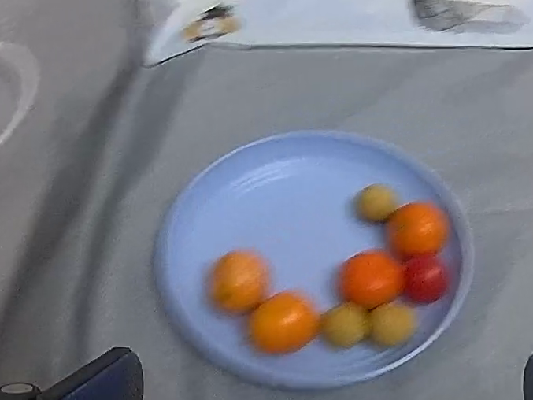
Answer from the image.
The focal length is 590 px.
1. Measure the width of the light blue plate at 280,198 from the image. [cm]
19.9 cm
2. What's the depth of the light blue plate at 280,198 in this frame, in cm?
41.1 cm
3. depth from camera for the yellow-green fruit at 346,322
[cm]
33.9 cm
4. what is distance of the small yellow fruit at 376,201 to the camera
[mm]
397 mm
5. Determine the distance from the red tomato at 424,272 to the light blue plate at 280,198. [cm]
11.9 cm
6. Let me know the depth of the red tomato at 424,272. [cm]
35.4 cm
